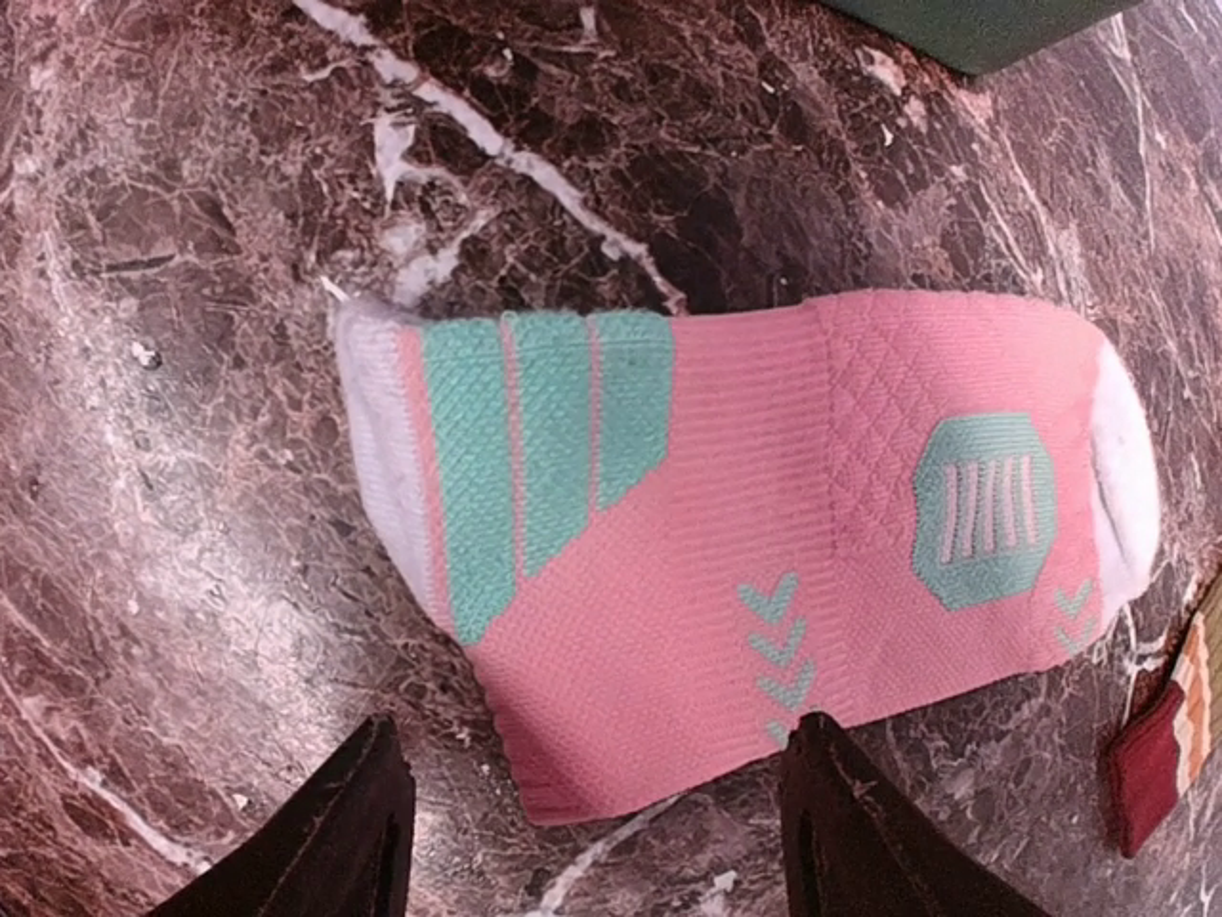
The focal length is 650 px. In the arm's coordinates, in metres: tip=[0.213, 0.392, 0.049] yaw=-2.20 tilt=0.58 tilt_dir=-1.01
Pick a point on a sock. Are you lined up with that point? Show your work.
Sock: at (690, 533)
Going straight down, the gripper lands at: (578, 761)
Error right in the picture: about 0.021 m
Error up in the picture: about 0.040 m
Picture right, in the arm's axes = (cos(yaw), sin(yaw)) = (cos(-2.20), sin(-2.20)) = (-0.589, -0.808)
Picture up, in the arm's axes = (-sin(yaw), cos(yaw)) = (0.808, -0.589)
Move = error right * picture right + error up * picture up = 0.021 * (-0.589, -0.808) + 0.040 * (0.808, -0.589) = (0.020, -0.041) m
New position = tip + move = (0.213, 0.392) + (0.020, -0.041) = (0.233, 0.351) m
Length of the move = sqrt(0.020^2 + (-0.041)^2) = 0.046 m
Lined up (within 0.02 m)? 0.046 >= 0.02, so no
